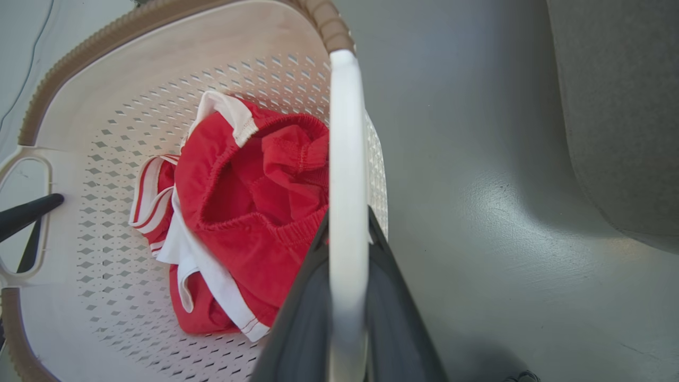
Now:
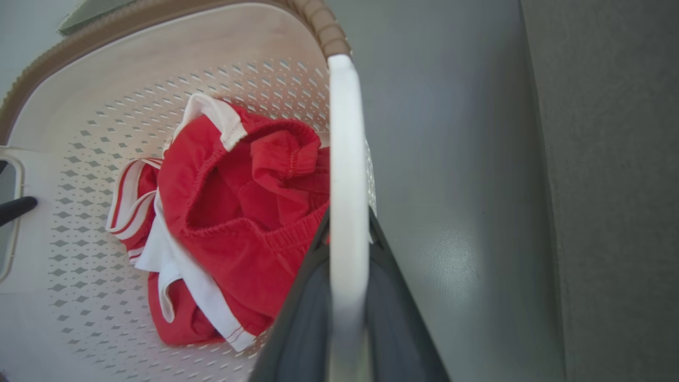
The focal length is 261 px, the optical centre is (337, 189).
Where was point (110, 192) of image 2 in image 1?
[132, 188]
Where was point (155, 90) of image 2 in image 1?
[169, 89]
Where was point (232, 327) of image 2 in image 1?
[246, 318]
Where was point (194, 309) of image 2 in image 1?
[211, 300]
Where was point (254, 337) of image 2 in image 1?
[268, 328]
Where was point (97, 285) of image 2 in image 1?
[122, 276]
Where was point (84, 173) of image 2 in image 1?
[107, 171]
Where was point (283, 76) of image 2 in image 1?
[291, 71]
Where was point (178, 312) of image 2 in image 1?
[196, 303]
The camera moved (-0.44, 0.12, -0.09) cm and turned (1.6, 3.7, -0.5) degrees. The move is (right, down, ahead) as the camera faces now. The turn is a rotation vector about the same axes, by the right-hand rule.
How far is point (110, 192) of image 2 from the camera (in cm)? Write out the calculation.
Match in image 1: (132, 188)
Lens distortion: too large to triangulate
Depth by eye ≈ 25.2 cm
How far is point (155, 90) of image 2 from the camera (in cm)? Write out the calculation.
Match in image 1: (169, 89)
Lens distortion: small
With the camera's turn undone = (169, 89) rotated by (-1.6, -3.7, 0.5) degrees = (147, 91)
Disparity in x = 147 - 155 = -8 px, too small to triangulate
Depth by eye ≈ 19.2 cm
